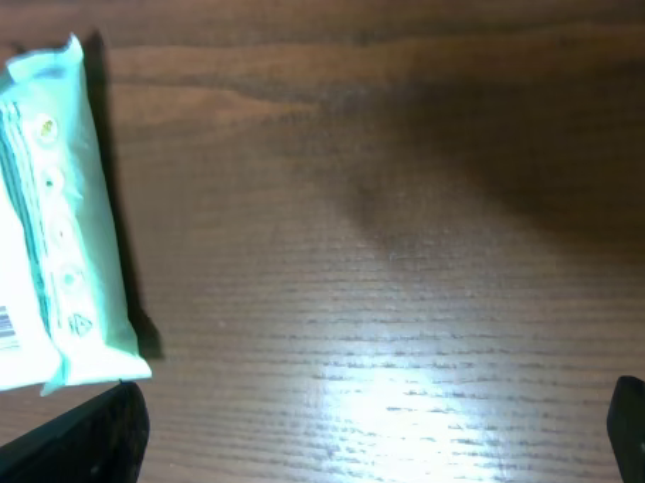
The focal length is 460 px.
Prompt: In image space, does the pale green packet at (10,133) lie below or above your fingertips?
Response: Above.

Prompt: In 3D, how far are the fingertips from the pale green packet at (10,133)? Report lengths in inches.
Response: About 7 inches.

